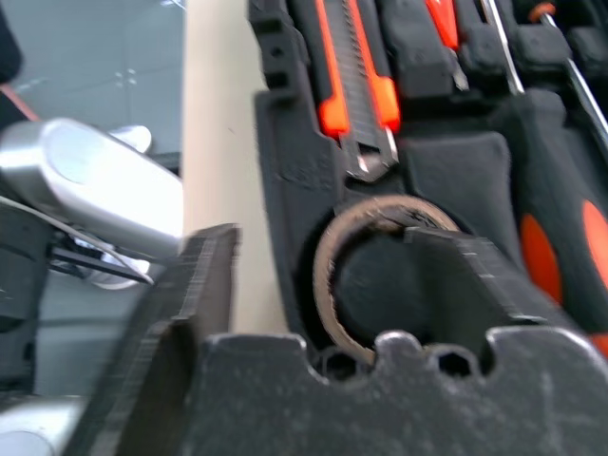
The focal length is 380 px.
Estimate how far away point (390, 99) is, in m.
0.14
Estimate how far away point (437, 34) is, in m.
0.15
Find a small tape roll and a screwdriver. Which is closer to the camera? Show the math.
Small tape roll: pixel (383, 214), depth ≈ 11.7 cm
Screwdriver: pixel (359, 114), depth ≈ 13.8 cm
Depths: 11.7 < 13.8
Closer: small tape roll
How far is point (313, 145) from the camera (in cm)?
13.0
